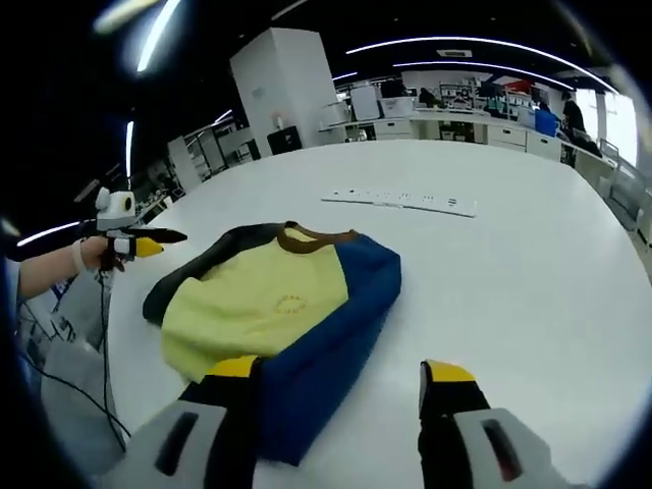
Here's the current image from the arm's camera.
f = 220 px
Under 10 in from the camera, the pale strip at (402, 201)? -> no
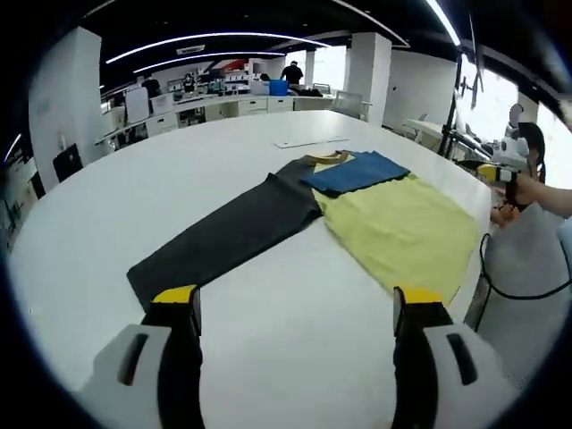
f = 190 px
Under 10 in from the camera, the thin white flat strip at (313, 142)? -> no
